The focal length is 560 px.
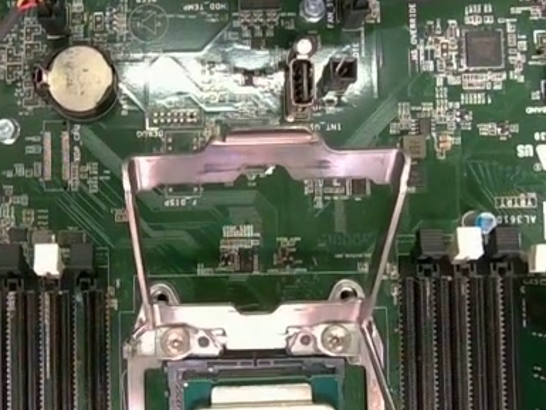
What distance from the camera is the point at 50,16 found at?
0.529 ft

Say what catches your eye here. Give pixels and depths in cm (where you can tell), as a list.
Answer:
- round coin battery [77,81]: 16.5 cm
- cpu cover [265,156]

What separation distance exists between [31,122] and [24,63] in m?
0.02

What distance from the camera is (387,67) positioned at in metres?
0.18

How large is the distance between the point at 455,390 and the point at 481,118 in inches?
3.21

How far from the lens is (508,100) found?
18.2 centimetres

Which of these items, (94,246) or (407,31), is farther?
(407,31)

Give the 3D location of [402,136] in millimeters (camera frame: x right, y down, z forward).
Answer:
(38, -20, 177)

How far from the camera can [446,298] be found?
0.17m

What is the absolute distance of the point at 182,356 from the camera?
0.513 feet

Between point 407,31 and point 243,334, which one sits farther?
point 407,31

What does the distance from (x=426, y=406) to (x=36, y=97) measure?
149mm

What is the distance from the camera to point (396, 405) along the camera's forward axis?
0.17 m

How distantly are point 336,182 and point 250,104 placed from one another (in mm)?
35

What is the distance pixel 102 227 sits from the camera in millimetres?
165

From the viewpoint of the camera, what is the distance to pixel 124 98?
17.0cm

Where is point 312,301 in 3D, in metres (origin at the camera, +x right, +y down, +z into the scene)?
(0.011, 0.028, 0.166)
